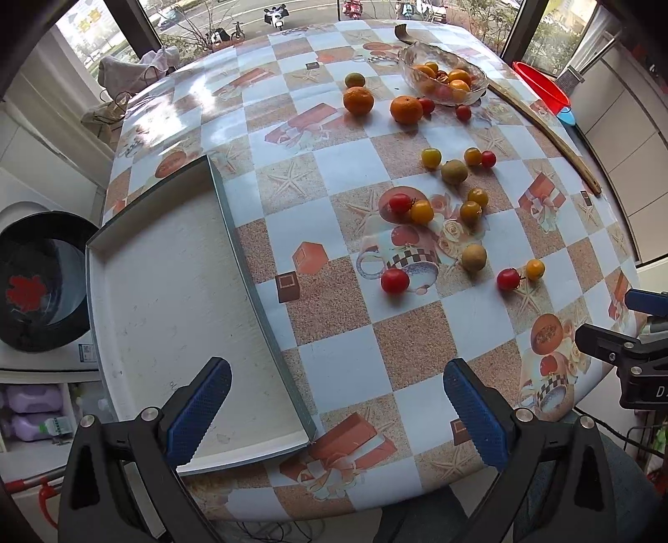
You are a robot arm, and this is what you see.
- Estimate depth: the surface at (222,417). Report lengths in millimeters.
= 198
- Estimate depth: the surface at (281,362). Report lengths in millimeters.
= 202
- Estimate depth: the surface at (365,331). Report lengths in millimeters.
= 214
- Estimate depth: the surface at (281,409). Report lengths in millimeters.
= 200
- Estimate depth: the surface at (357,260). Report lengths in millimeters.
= 226
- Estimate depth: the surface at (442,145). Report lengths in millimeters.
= 250
